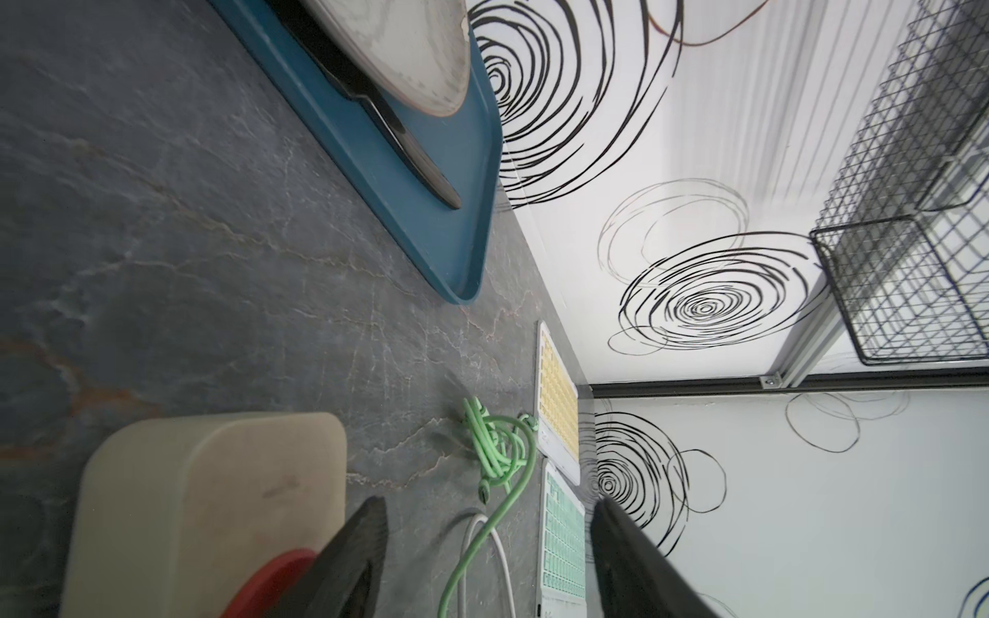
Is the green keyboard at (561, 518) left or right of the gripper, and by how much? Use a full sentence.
With respect to the gripper tips, the lateral displacement of the green keyboard is 3.4 inches to the right.

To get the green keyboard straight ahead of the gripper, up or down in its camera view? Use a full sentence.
Seen from the hand camera, aiming at the green keyboard calls for a shift down.

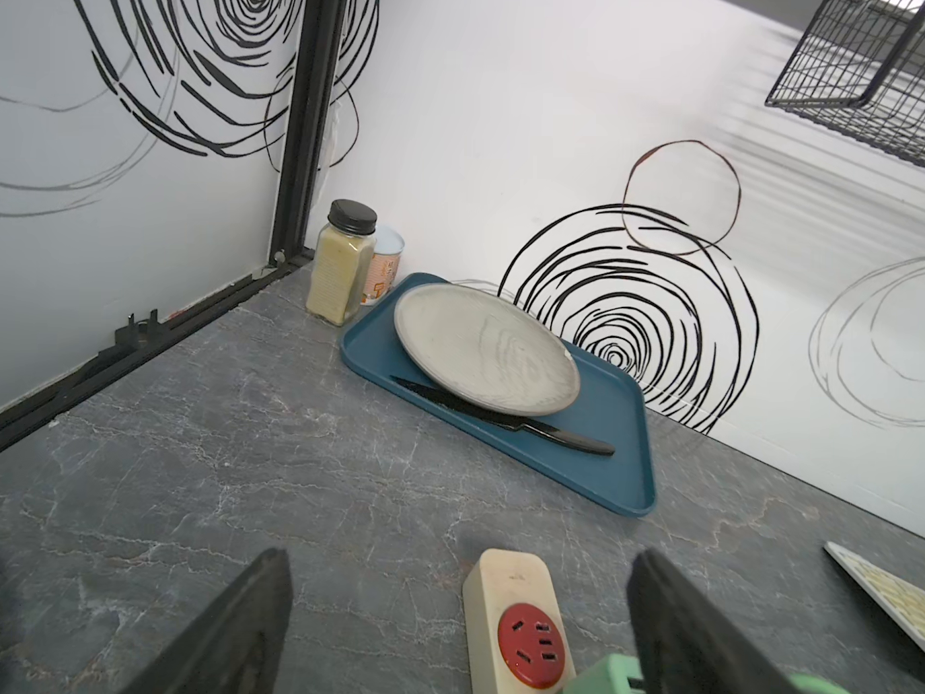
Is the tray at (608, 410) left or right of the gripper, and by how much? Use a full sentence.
With respect to the gripper tips, the lateral displacement of the tray is 6.1 inches to the right.

